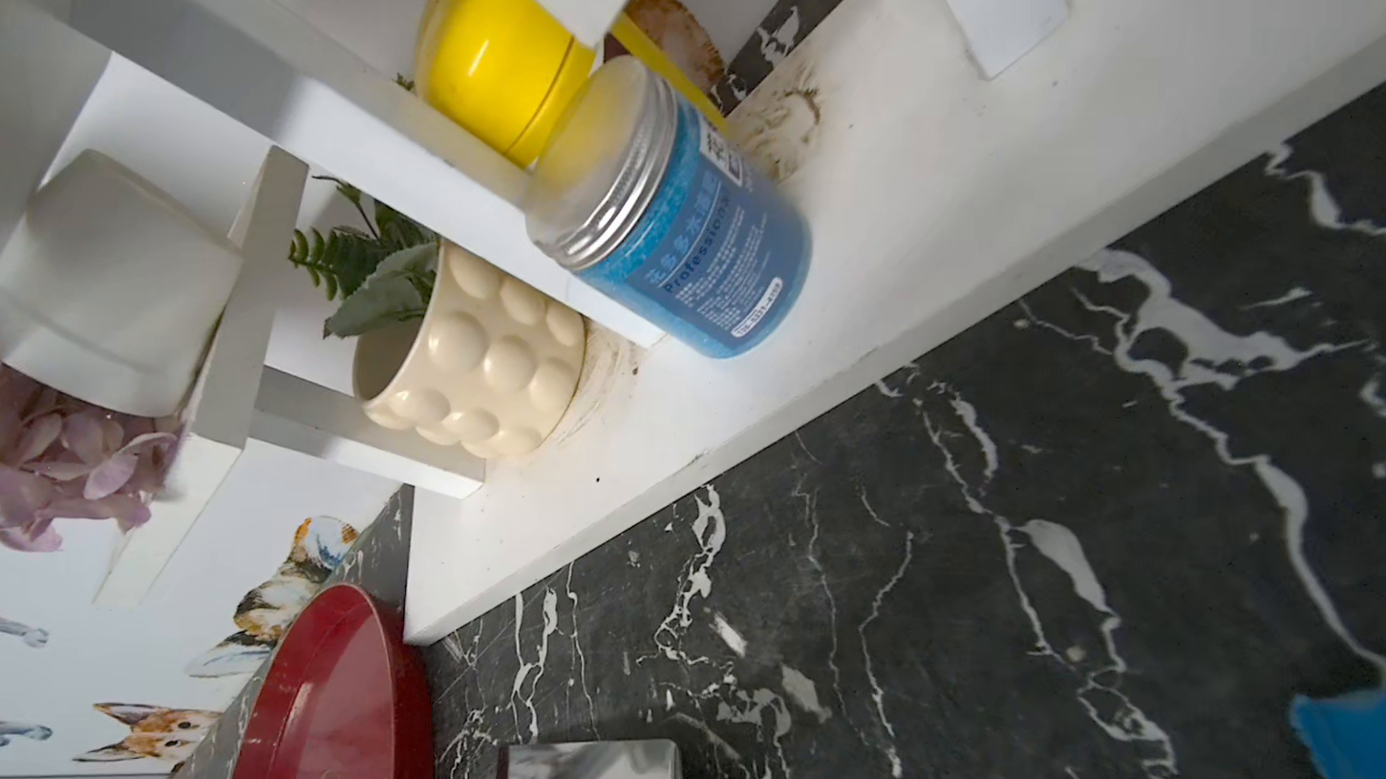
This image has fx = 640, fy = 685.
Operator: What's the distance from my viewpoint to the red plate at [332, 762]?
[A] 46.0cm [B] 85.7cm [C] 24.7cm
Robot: [A]
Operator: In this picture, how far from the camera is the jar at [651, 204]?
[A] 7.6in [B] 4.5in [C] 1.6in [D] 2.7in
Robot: [A]
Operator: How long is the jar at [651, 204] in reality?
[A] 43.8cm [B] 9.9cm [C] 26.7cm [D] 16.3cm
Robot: [B]
